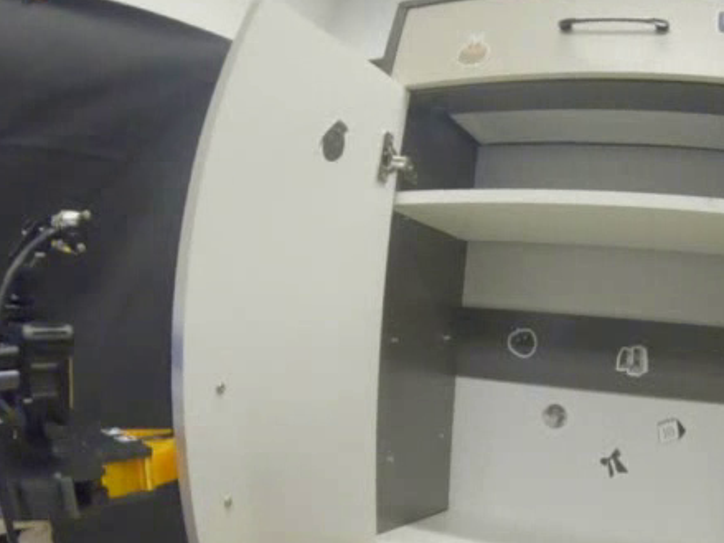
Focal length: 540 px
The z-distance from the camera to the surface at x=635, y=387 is 68.8 cm.
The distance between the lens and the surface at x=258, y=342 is 39.8 cm.
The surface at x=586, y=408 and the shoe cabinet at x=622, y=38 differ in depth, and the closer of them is the shoe cabinet at x=622, y=38.
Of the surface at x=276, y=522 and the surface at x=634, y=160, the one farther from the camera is the surface at x=634, y=160.
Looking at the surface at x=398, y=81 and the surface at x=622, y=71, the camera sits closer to the surface at x=622, y=71.
